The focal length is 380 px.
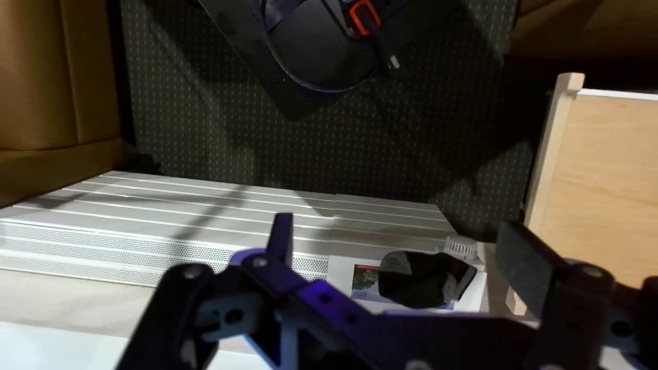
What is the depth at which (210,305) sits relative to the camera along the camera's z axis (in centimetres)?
10.3

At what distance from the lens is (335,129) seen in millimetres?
1325

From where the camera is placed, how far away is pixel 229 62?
4.262 ft

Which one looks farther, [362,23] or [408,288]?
[408,288]

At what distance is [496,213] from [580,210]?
0.808 meters

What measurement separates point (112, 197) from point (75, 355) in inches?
17.54

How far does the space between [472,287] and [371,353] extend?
0.651 meters

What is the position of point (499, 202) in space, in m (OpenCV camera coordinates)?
(0.608, 0.054, 1.352)

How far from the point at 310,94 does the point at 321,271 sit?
357mm

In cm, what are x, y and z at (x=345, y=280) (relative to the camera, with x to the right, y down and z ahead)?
(2.9, 18.3, 73.7)

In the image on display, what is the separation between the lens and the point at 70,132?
1073 mm

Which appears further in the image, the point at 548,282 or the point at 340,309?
the point at 548,282

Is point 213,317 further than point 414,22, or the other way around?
point 414,22

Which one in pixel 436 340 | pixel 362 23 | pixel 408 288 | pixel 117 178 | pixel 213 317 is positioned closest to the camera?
pixel 436 340

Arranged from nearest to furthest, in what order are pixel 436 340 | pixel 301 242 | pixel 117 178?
pixel 436 340 < pixel 301 242 < pixel 117 178

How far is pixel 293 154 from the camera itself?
136.5cm

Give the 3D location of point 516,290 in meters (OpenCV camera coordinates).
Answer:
(0.071, 0.039, 0.143)

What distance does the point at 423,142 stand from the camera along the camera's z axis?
1.309 m

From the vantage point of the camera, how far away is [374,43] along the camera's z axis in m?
0.505

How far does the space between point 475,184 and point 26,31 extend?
4.507ft

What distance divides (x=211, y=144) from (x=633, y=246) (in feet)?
4.044

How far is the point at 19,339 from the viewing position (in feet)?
2.134

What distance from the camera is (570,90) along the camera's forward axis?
0.540m
